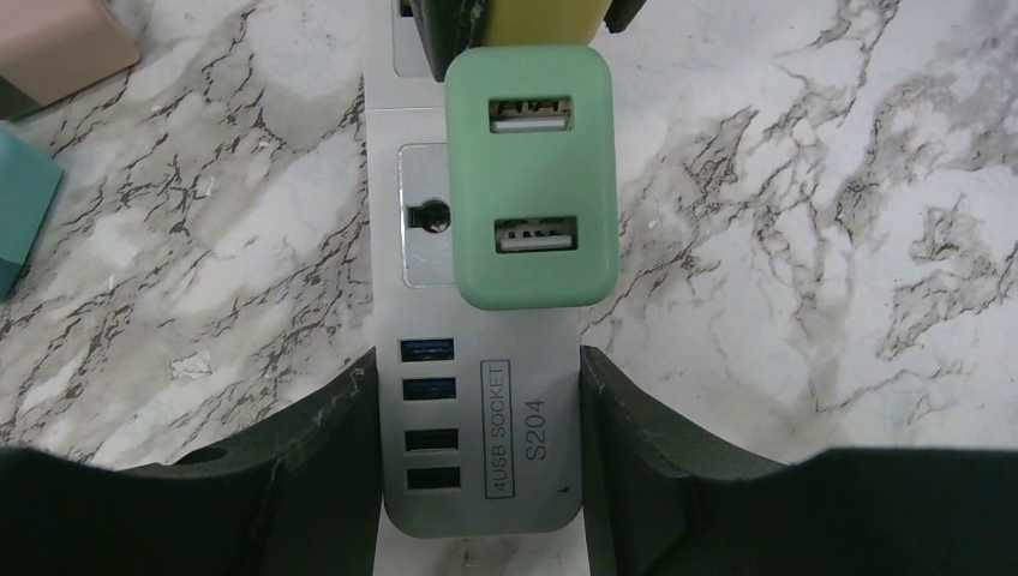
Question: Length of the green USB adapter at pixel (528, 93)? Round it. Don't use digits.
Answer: Four centimetres

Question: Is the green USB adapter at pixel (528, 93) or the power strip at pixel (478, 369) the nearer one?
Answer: The green USB adapter

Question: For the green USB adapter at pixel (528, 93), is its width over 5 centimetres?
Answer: Nope

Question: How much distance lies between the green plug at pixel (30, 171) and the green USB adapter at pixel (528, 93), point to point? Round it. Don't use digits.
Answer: Fifteen centimetres

